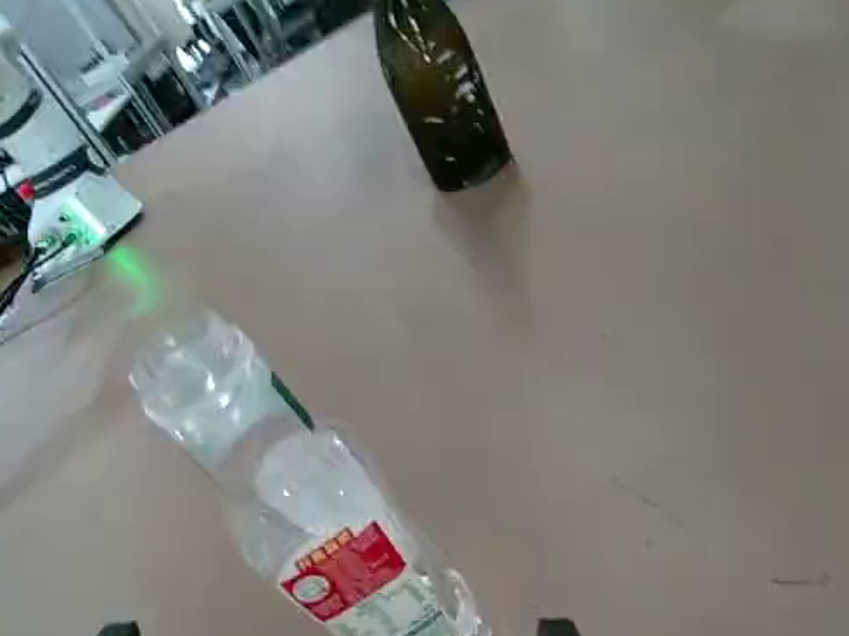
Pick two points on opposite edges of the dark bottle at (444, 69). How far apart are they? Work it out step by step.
Real span: about 8.2 cm
Edges: (391, 92), (474, 57)
Span in pixels = sqrt((474 - 391)^2 + (92 - 57)^2) = 90 px
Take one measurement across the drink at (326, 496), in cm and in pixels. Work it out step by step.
Real span: about 5.9 cm
Edges: (246, 559), (370, 463)
Span in pixels = sqrt((370 - 246)^2 + (559 - 463)^2) = 157 px
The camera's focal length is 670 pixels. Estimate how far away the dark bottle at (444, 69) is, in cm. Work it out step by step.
Depth = focal length * real span / span in pixels = 670 * 8.2 / 90 = 61.0 cm
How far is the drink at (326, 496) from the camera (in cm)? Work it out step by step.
Depth = focal length * real span / span in pixels = 670 * 5.9 / 157 = 25.2 cm
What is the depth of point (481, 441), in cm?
40.7
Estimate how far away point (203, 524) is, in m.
0.471
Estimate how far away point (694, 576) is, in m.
0.288
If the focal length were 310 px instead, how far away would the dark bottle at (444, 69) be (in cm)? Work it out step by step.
Depth = focal length * real span / span in pixels = 310 * 8.2 / 90 = 28.2 cm
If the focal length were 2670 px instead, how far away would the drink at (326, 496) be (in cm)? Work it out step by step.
Depth = focal length * real span / span in pixels = 2670 * 5.9 / 157 = 100.3 cm
